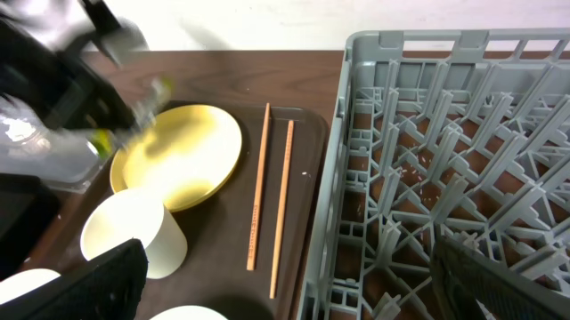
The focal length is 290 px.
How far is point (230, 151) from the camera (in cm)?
39.9
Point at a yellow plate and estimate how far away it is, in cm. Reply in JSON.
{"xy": [176, 163], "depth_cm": 40.9}
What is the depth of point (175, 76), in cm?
55.1
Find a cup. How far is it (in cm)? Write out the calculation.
Pixel: (131, 216)
Edge pixels: (89, 217), (186, 245)
Size in the image = √((186 - 89)² + (245 - 217)²) = 101 px
Actual size ≈ 9.8 cm
Depth = focal length · actual size / size in the image = 290 · 9.8 / 101 = 28.1 cm
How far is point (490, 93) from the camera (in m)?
0.379
